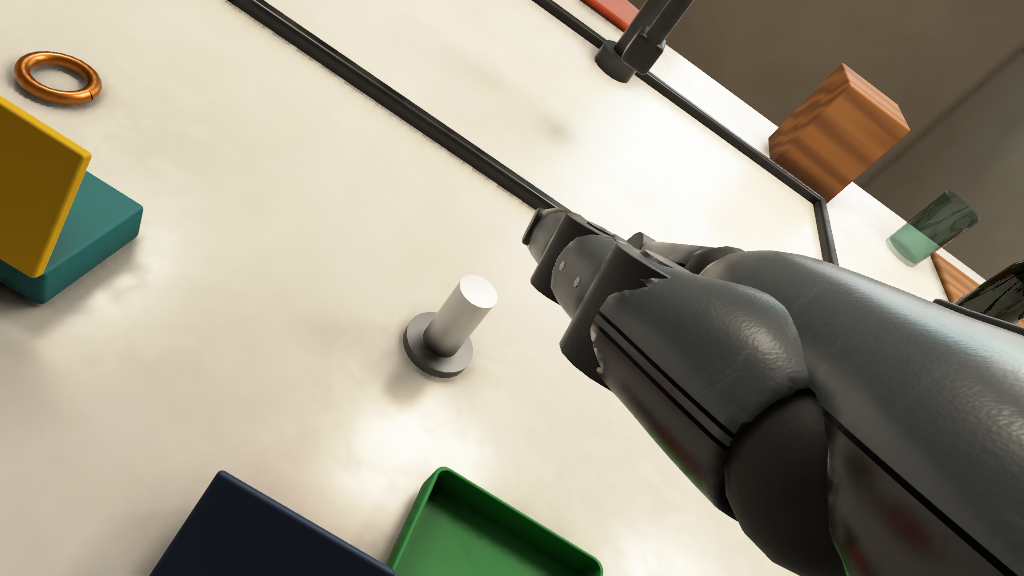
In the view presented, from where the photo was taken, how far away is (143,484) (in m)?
0.347

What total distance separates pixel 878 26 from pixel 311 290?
347.2 centimetres

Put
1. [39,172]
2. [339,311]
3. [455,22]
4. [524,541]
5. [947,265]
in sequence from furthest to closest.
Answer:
[947,265] > [455,22] > [339,311] > [524,541] > [39,172]

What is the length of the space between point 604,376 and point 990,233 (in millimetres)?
3009

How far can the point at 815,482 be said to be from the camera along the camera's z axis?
7.6 cm

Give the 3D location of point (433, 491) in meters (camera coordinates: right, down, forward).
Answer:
(-0.051, 0.132, 0.427)

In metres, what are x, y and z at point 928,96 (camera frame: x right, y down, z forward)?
(2.050, -0.943, 3.233)

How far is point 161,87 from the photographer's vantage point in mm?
536

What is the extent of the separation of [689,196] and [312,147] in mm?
545

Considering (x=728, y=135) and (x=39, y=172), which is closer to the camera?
(x=39, y=172)

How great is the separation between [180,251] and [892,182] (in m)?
3.628

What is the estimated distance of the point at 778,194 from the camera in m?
1.108

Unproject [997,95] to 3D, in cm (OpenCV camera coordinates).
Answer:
(219.8, -87.2, 297.4)

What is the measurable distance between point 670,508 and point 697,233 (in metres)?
0.432

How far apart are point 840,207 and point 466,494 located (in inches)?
42.20

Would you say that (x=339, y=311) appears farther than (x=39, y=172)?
Yes

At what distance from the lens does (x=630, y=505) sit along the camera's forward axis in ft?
1.671

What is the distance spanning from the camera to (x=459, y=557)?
408mm

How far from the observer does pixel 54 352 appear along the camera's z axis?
1.201 ft

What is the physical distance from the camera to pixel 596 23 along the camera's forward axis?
46.73 inches

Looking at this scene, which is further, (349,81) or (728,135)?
(728,135)

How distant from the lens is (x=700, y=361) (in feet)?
0.304

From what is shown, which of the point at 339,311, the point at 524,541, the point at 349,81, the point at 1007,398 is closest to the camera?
the point at 1007,398
